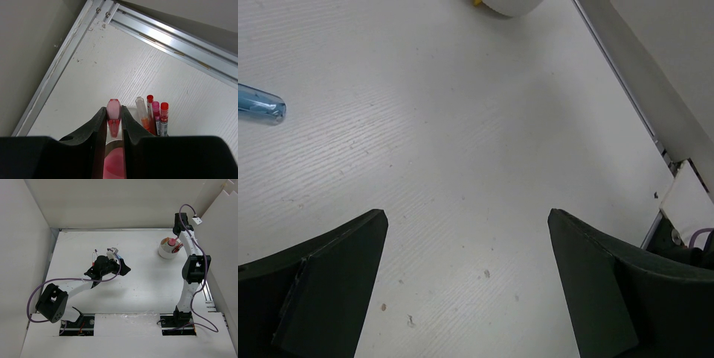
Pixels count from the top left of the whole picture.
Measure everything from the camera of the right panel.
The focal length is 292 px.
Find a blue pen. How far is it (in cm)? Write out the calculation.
Pixel: (259, 103)
Endpoints: (255, 119), (264, 92)
Apparent size = sqrt((264 - 255)^2 + (119 - 92)^2) = 28 px
Physical size: about 2.3 cm
Distance from the camera = focal length * physical size / apparent size = 292 * 2.3 / 28 = 24.0 cm
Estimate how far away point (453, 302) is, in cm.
27.8
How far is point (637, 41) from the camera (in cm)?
58.5
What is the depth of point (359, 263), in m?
0.116
